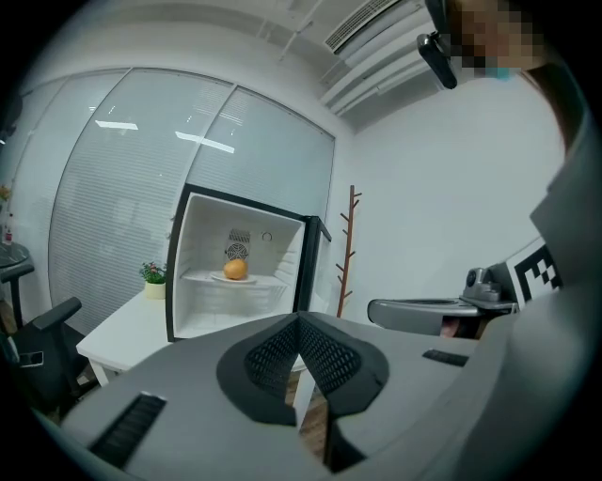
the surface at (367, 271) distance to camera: 40.7 in.
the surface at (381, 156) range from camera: 43.6 in.
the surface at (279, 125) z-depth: 38.2 in.
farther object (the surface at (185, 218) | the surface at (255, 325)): The surface at (185, 218).
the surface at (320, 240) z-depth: 19.6 in.
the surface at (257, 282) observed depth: 18.7 in.
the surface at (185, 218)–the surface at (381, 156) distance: 59.2 in.
